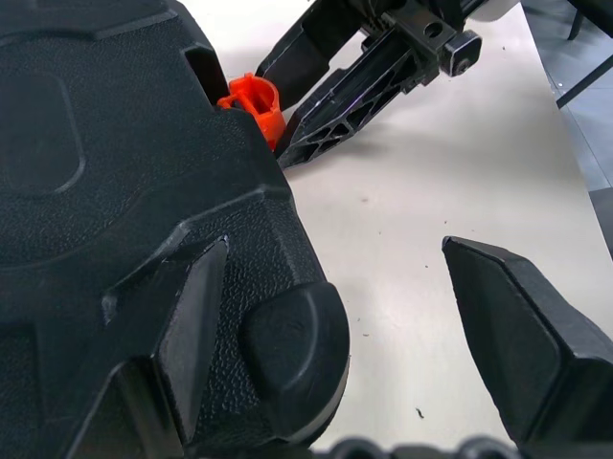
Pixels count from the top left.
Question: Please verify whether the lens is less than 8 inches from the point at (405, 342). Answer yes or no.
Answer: Yes

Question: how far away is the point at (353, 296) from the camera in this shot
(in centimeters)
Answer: 16 centimeters

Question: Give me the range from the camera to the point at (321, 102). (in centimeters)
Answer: 15 centimeters

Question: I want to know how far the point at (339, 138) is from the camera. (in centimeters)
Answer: 17 centimeters

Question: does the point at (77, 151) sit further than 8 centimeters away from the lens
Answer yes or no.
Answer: Yes

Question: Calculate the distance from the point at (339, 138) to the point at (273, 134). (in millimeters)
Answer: 29 millimeters

